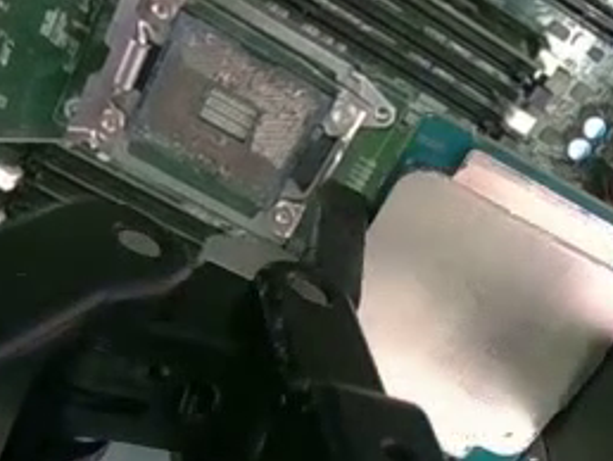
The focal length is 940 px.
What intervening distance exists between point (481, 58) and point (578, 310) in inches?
8.05

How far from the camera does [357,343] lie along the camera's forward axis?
103mm

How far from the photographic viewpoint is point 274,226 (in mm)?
367

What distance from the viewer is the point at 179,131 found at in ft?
1.163

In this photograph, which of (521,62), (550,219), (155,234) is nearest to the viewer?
(155,234)

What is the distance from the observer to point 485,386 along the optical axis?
146 millimetres

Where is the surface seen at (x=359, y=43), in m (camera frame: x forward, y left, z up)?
(0.334, -0.019, 0.063)

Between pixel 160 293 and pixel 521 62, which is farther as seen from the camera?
pixel 521 62

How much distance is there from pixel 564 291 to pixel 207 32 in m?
0.224

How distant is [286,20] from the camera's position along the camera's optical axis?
1.097 ft

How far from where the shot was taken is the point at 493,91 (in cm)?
33.2

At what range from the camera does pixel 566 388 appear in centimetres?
14.5

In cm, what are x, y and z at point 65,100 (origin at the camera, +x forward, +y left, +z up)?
(35.8, 8.6, 4.5)

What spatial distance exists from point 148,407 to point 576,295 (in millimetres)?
67

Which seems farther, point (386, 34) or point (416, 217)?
point (386, 34)

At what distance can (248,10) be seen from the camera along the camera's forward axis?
333 millimetres

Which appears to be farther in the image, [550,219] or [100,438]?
[550,219]

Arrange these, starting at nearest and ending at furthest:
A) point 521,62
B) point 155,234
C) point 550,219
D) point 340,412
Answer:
1. point 340,412
2. point 155,234
3. point 550,219
4. point 521,62

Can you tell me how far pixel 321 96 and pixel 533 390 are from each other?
211 mm

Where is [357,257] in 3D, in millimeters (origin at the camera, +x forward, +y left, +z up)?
(126, -7, -4)

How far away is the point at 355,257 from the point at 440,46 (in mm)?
218

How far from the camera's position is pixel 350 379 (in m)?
0.096
